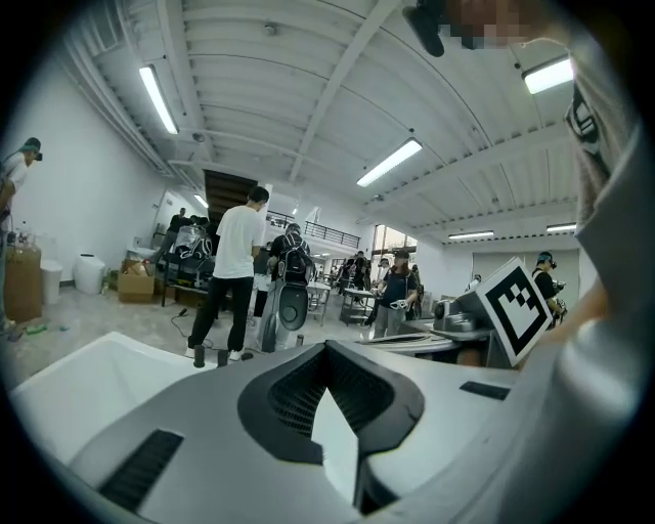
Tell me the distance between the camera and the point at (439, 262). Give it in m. 4.9
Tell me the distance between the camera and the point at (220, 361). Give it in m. 0.5
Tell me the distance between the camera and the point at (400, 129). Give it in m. 1.4
